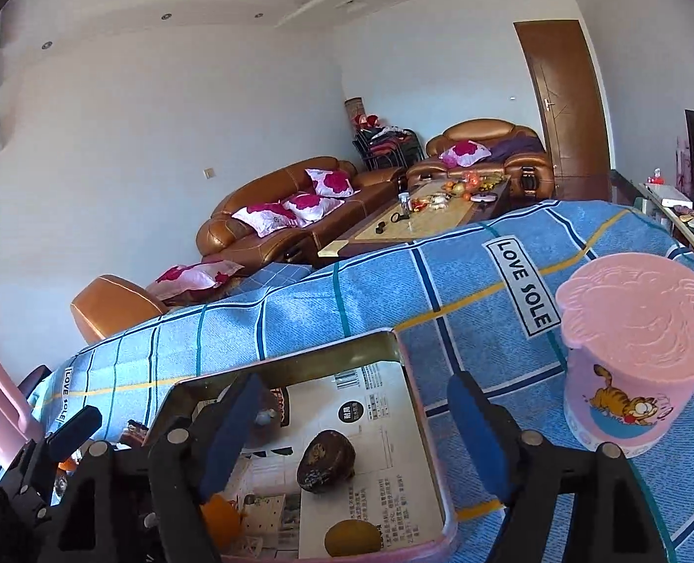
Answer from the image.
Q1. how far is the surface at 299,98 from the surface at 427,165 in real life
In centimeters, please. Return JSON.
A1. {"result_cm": 179.4}

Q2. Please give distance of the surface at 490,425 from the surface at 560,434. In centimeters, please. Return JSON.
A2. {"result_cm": 11.8}

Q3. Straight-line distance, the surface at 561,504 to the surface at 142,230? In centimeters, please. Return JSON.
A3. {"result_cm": 263.0}

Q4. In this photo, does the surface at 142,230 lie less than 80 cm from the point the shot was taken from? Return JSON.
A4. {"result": false}

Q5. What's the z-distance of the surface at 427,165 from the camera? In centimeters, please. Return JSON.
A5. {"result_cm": 302.5}

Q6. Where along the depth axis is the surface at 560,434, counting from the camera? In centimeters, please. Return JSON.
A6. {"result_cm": 13.4}

